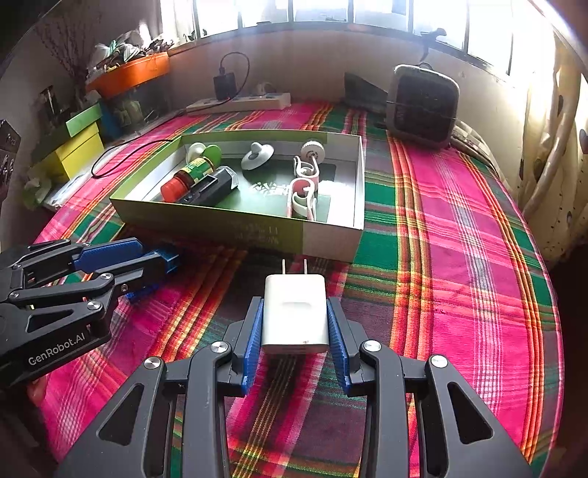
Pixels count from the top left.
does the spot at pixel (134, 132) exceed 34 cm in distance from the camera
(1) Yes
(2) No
(1)
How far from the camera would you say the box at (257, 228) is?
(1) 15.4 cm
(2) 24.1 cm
(1)
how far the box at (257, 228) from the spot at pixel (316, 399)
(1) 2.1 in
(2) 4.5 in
(2)
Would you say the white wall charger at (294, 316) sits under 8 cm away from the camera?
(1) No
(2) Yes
(1)
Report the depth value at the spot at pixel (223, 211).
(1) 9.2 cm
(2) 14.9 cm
(2)
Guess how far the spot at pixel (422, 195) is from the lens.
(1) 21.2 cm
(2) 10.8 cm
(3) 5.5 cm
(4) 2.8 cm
(1)
